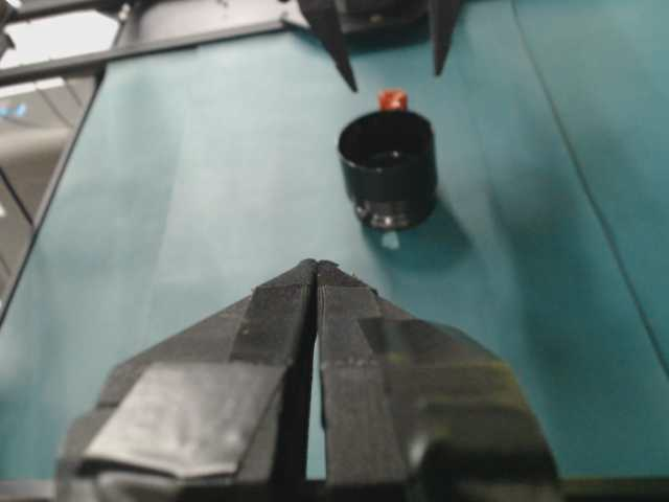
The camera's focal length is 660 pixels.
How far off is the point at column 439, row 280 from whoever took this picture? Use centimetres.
46
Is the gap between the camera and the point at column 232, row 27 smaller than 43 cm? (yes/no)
No
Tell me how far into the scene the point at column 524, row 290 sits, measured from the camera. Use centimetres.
44
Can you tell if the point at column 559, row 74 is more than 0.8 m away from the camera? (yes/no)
No
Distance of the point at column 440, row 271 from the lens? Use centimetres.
47
